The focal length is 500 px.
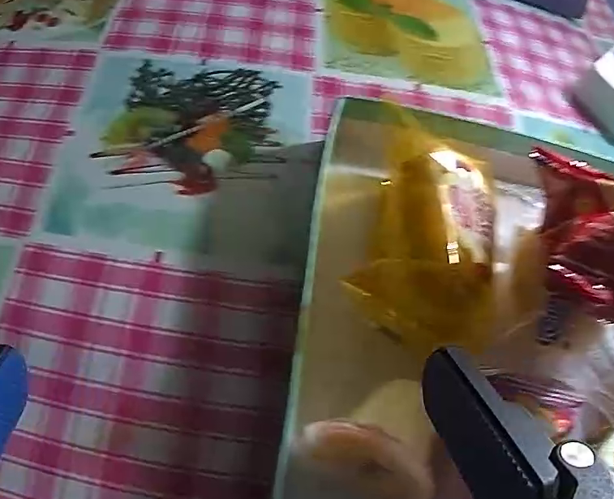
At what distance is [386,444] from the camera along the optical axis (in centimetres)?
14.3

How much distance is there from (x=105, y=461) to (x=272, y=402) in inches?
2.66

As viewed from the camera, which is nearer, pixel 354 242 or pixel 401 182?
pixel 401 182

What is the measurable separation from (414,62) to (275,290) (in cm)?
17.2

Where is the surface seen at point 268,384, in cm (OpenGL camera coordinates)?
(-1.4, -5.2, -18.9)

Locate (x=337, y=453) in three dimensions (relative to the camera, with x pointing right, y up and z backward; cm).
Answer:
(1.2, -6.8, -15.7)

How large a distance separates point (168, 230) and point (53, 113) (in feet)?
0.312

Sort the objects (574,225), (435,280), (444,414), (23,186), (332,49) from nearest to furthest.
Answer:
1. (444,414)
2. (574,225)
3. (435,280)
4. (23,186)
5. (332,49)

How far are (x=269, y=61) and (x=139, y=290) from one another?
15.0 centimetres

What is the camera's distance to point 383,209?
21.5cm

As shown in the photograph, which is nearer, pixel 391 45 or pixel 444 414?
pixel 444 414

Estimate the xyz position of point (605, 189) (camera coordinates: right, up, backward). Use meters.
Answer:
(0.113, 0.019, -0.161)

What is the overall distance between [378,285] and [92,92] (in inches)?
7.10

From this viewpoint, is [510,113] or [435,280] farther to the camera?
[510,113]

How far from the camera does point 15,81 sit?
23.4cm

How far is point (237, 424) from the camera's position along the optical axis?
18.0cm

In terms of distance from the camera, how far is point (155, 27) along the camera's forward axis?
0.266 meters

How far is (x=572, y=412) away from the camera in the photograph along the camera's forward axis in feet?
0.554

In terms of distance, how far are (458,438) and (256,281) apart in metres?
0.126

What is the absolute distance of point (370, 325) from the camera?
20.3cm

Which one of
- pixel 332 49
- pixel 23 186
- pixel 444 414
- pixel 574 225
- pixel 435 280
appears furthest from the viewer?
pixel 332 49

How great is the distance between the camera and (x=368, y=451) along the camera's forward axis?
0.148 meters

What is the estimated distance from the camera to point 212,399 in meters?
0.182
